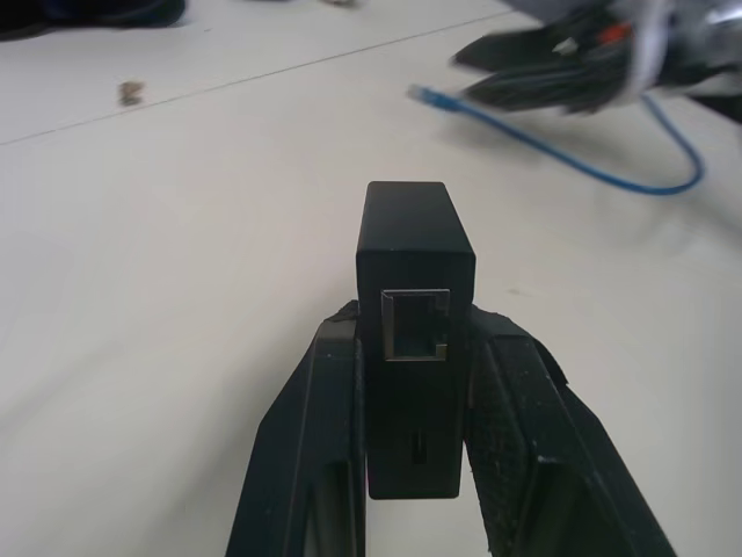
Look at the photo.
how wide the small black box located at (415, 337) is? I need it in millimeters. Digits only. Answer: 18
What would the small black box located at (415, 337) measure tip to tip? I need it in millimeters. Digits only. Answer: 70
